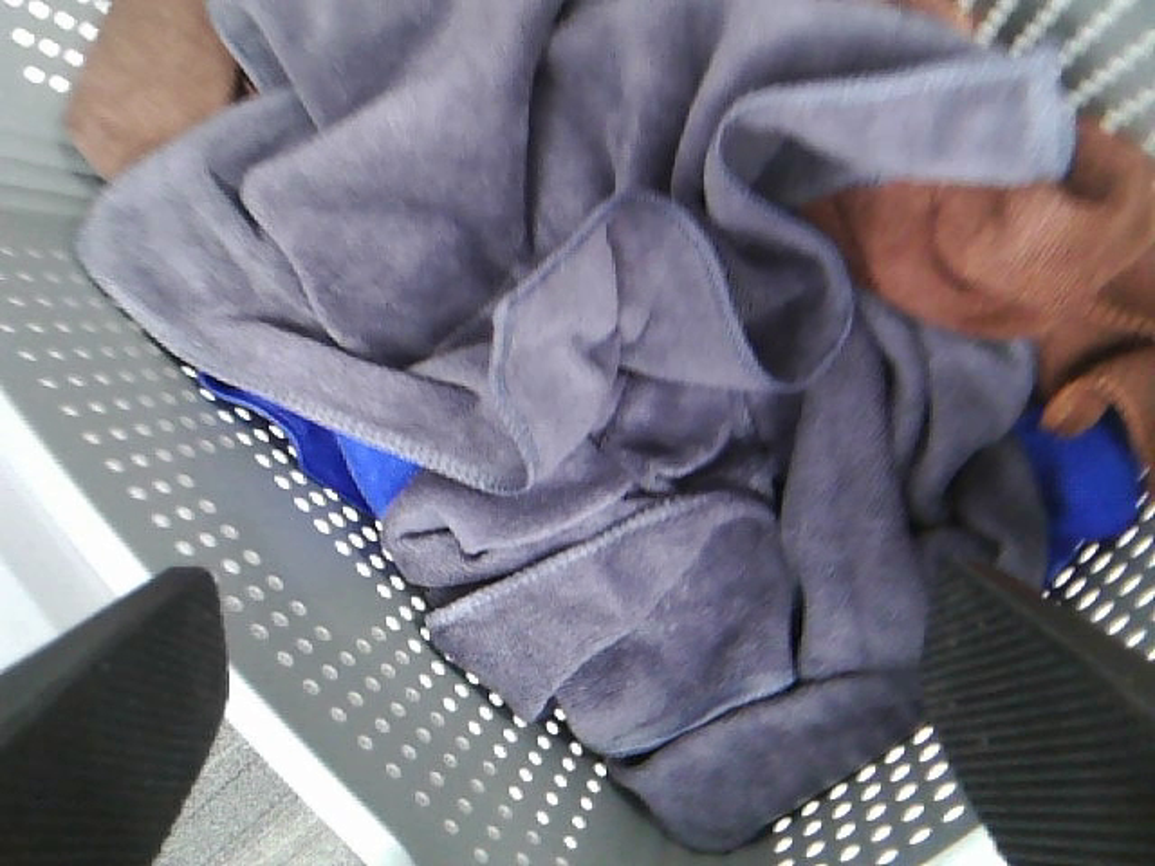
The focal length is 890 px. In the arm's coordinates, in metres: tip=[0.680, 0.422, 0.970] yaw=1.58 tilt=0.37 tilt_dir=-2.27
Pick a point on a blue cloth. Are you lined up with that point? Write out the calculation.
Blue cloth: pixel (1089, 469)
Spot straight below the gripper: (722, 425)
Gap right in the image ≈ 0.105 m
Gap up in the image ≈ -0.003 m
Image right, in the arm's axes = (cos(yaw), sin(yaw)) = (cos(1.58), sin(1.58)) = (-0.009, 1.000)
Image up, in the arm's axes = (-sin(yaw), cos(yaw)) = (-1.000, -0.009)
Move = gap right * image right + gap up * image up = 0.105 * (-0.009, 1.000) + (-0.003) * (-1.000, -0.009) = (0.002, 0.105) m
Goal = tip + move = (0.680, 0.422) + (0.002, 0.105) = (0.682, 0.527) m
Length of the move = sqrt(0.002^2 + 0.105^2) = 0.105 m
Lined up (within 0.02 m)? 0.105 >= 0.02, so no
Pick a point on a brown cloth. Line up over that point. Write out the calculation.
Brown cloth: pixel (1049, 262)
Spot straight below the gripper: (722, 425)
Gap right in the image ≈ 0.085 m
Gap up in the image ≈ 0.054 m
Image right, in the arm's axes = (cos(yaw), sin(yaw)) = (cos(1.58), sin(1.58)) = (-0.009, 1.000)
Image up, in the arm's axes = (-sin(yaw), cos(yaw)) = (-1.000, -0.009)
Move = gap right * image right + gap up * image up = 0.085 * (-0.009, 1.000) + 0.054 * (-1.000, -0.009) = (-0.055, 0.085) m
Goal = tip + move = (0.680, 0.422) + (-0.055, 0.085) = (0.625, 0.507) m
Length of the move = sqrt((-0.055)^2 + 0.085^2) = 0.101 m
Lined up to begin with (within 0.02 m)? 0.101 >= 0.02, so no
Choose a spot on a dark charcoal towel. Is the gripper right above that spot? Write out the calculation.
Dark charcoal towel: pixel (491, 235)
Spot straight below the gripper: (722, 425)
Gap right in the image ≈ -0.078 m
Gap up in the image ≈ 0.062 m
Image right, in the arm's axes = (cos(yaw), sin(yaw)) = (cos(1.58), sin(1.58)) = (-0.009, 1.000)
Image up, in the arm's axes = (-sin(yaw), cos(yaw)) = (-1.000, -0.009)
Move = gap right * image right + gap up * image up = -0.078 * (-0.009, 1.000) + 0.062 * (-1.000, -0.009) = (-0.061, -0.079) m
Goal = tip + move = (0.680, 0.422) + (-0.061, -0.079) = (0.619, 0.343) m
Length of the move = sqrt((-0.061)^2 + (-0.079)^2) = 0.100 m
Lined up (within 0.02 m)? 0.100 >= 0.02, so no
